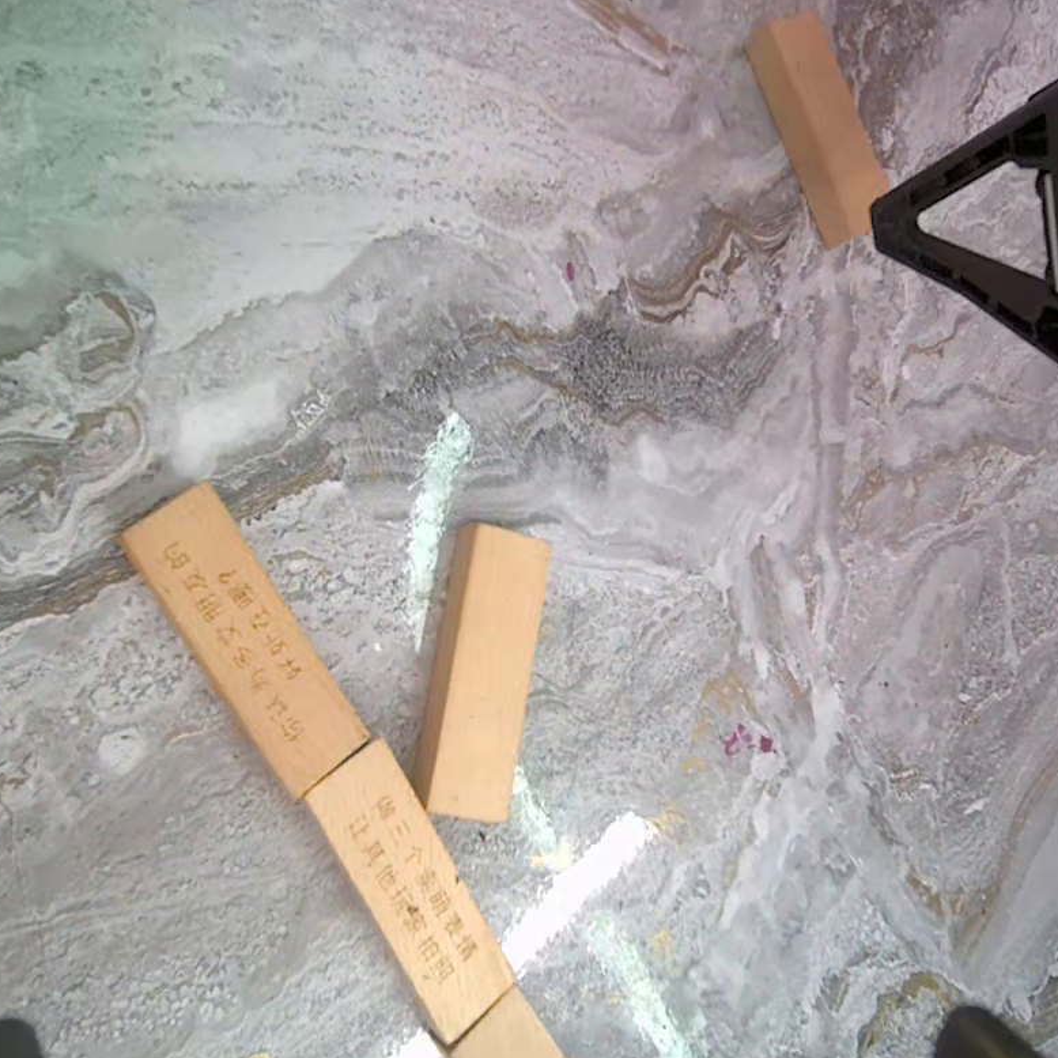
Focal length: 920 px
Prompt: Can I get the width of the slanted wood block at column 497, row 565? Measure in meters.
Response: 0.03 meters.

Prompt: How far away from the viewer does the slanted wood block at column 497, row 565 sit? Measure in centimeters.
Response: 26 centimeters.

